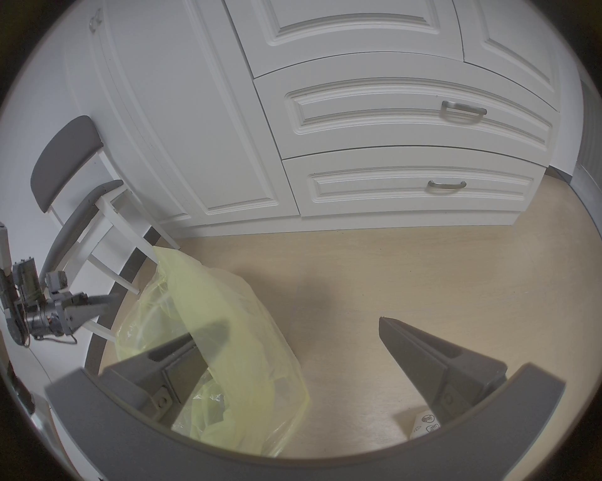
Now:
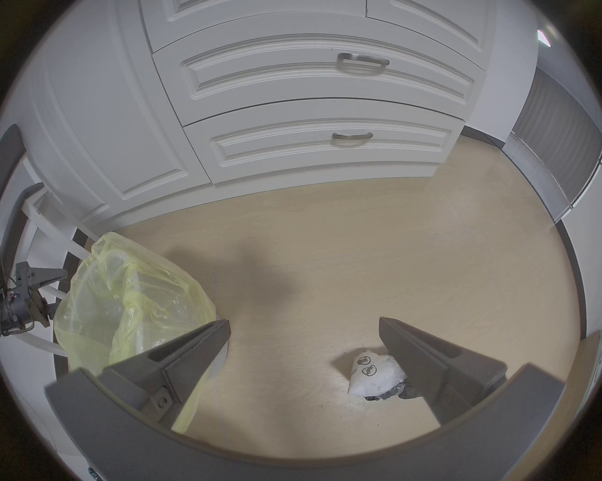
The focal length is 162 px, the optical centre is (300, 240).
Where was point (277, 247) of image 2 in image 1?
[360, 291]
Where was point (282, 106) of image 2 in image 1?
[384, 151]
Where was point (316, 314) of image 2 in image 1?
[391, 367]
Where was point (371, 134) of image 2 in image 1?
[464, 184]
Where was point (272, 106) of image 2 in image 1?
[374, 150]
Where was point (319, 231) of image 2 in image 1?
[404, 280]
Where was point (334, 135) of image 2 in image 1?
[429, 183]
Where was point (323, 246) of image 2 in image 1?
[407, 297]
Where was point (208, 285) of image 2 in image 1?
[284, 316]
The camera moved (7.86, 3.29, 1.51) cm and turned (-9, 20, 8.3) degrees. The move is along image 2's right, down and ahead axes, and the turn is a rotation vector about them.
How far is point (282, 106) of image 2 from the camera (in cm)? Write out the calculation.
Match in image 1: (384, 151)
Lens distortion: too large to triangulate
Depth by eye: about 28.1 cm
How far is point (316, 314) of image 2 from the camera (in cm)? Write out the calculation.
Match in image 1: (391, 367)
Lens distortion: too large to triangulate
Depth by eye: about 31.9 cm
